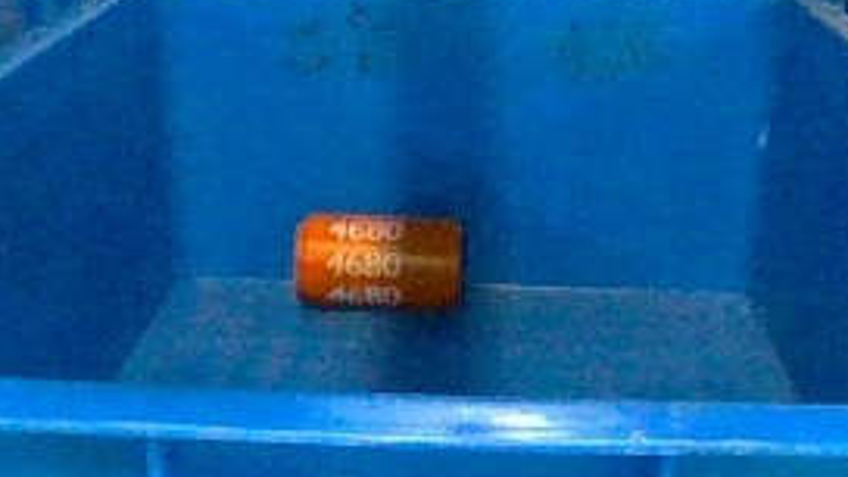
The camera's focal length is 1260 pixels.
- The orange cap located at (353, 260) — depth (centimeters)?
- About 60.1 cm
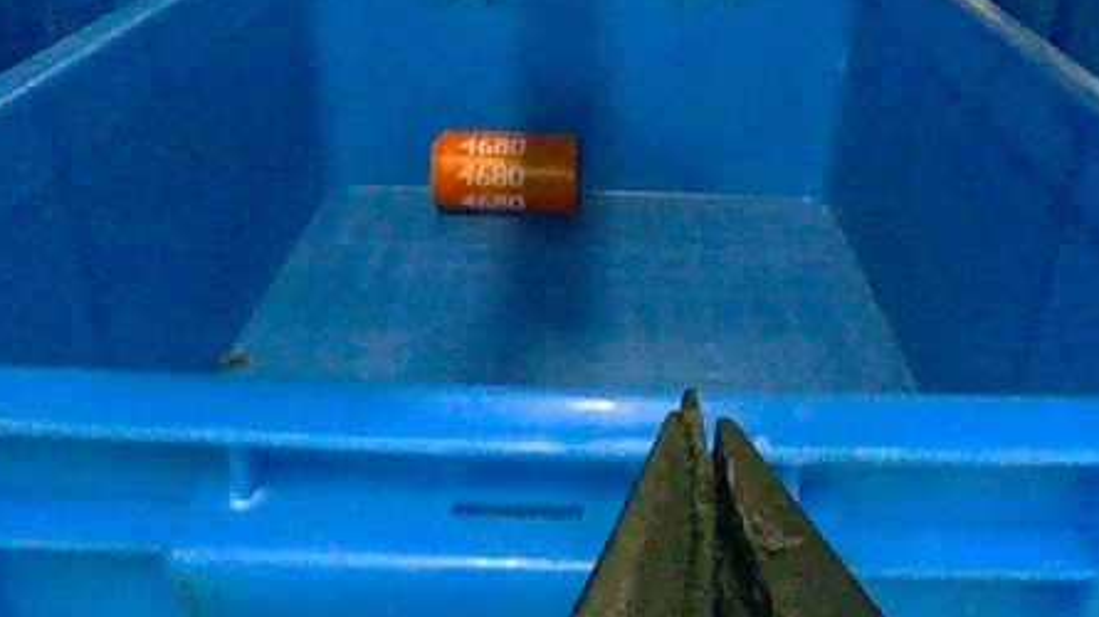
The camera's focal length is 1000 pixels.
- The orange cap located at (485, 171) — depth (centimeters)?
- About 54.3 cm
